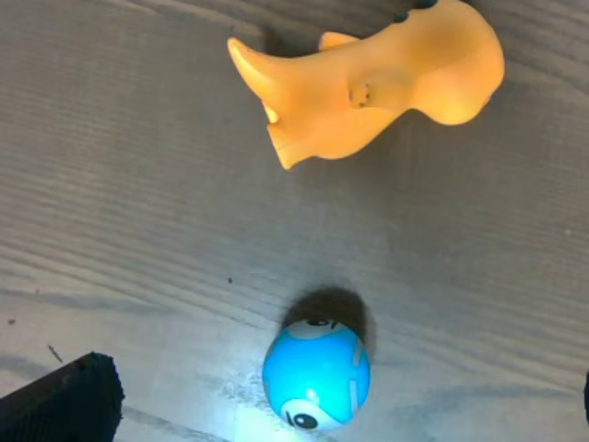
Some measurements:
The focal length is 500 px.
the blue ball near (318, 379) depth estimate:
25 cm
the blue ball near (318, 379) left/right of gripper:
left
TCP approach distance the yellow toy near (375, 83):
17 cm
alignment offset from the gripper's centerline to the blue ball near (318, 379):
left: 1 cm, down: 12 cm
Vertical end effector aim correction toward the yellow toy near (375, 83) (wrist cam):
up
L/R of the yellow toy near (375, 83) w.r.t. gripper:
right
